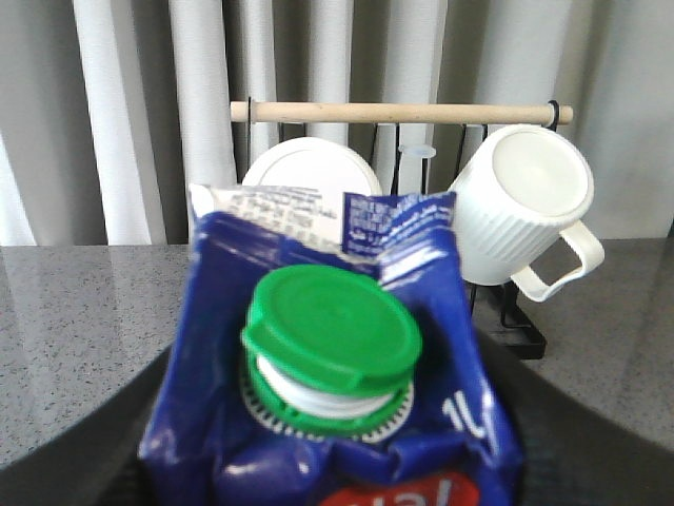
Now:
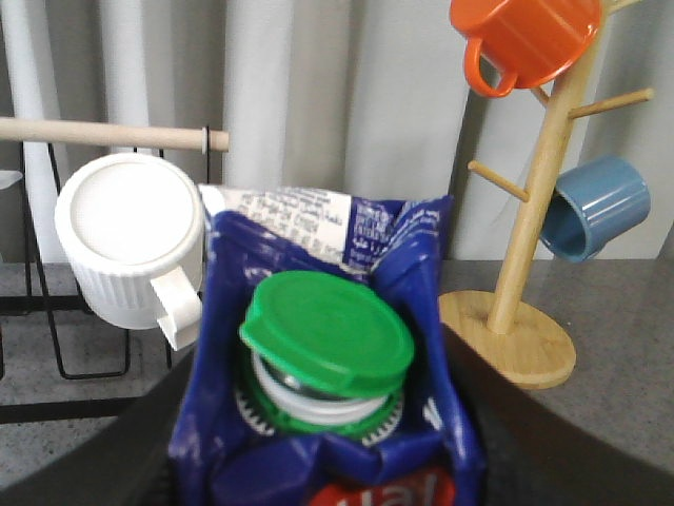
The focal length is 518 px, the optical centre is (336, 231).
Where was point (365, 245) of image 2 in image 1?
moved
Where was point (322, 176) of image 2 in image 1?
hidden
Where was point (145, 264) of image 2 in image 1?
[563, 217]
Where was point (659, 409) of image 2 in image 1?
out of view
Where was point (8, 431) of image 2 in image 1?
hidden
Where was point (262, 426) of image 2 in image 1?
moved
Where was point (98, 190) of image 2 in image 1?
[506, 156]
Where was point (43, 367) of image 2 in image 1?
hidden
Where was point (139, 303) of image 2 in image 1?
[524, 257]
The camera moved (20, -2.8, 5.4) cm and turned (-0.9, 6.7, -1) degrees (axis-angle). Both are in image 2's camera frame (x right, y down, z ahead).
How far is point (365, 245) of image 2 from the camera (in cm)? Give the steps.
Same point in image 1: it moved, so can't triangulate
Depth by eye ≈ 12.2 cm
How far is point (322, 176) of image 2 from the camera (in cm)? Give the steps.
Same point in image 1: hidden, so can't triangulate
Depth by eye ≈ 57.7 cm
